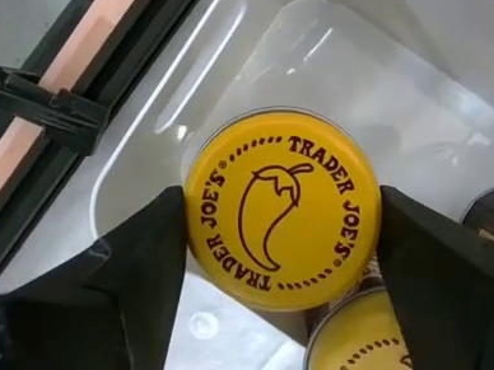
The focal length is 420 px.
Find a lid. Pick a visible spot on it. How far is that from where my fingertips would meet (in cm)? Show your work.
Where the fingertips would meet: at (290, 210), depth ≈ 10.9 cm
Lid: at (283, 196), depth ≈ 9.8 cm
Forward = object depth − fingertip depth = 9.8 − 10.9 = -1.1 cm
Right of the fingertips ≈ -0.3 cm
Down from the fingertips ≈ -0.5 cm
Total distance = √(forward² + right² + down²) = √((-1.1)² + (-0.3)² + (-0.5)²) = 1.2 cm
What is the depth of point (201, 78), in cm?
15.9
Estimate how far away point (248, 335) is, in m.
0.219
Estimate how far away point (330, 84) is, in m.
0.199
